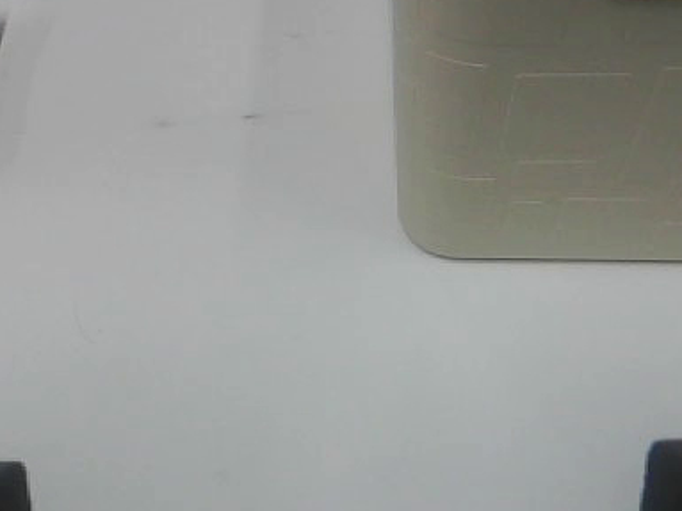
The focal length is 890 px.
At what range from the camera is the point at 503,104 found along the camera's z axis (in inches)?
14.86

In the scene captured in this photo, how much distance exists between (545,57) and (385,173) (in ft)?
0.570

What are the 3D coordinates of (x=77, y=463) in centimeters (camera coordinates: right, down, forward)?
(-11.7, 9.2, 39.1)

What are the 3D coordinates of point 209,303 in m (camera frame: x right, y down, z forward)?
(-0.067, 0.025, 0.453)

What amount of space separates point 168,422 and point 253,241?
0.119 metres

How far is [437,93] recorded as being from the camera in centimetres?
37.9

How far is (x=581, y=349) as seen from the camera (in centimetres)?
43.4

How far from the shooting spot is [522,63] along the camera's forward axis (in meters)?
0.360

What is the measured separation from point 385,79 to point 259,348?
0.740 ft

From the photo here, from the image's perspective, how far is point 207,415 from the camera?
0.408 m

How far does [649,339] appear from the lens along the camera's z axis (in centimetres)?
43.8

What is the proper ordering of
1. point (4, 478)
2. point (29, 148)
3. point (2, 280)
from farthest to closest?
point (29, 148), point (2, 280), point (4, 478)

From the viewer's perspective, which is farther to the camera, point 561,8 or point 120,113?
point 120,113

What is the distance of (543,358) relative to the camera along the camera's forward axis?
431mm

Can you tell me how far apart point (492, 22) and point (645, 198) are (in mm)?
134

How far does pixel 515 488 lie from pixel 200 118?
0.298m

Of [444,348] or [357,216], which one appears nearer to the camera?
[444,348]

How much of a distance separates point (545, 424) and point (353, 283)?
12.1 centimetres

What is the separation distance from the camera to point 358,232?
487 millimetres

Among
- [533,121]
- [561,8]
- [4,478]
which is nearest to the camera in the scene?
[4,478]

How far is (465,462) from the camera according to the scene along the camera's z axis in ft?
1.288

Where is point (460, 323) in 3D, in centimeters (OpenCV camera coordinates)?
(6.0, 3.4, 44.5)

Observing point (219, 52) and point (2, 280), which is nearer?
point (2, 280)
